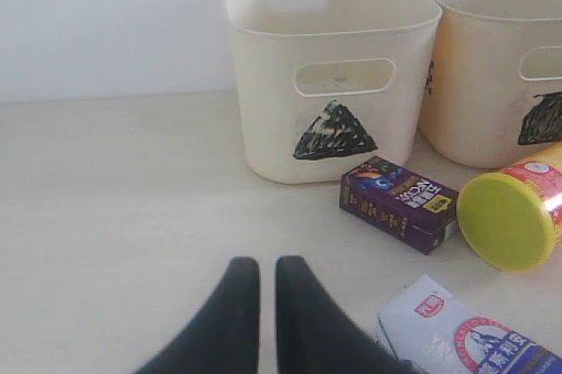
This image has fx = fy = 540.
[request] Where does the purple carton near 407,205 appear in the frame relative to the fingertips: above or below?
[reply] above
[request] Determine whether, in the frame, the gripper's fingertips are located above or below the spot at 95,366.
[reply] above
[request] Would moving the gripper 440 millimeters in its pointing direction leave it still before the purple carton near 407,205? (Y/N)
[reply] N
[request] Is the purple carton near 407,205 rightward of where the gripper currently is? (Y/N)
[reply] Y
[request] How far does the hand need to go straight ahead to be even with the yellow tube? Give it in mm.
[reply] about 208 millimeters
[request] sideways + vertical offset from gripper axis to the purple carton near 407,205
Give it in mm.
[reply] 100 millimeters to the right and 92 millimeters down
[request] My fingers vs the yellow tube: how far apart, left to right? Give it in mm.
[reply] 157 millimeters to the right
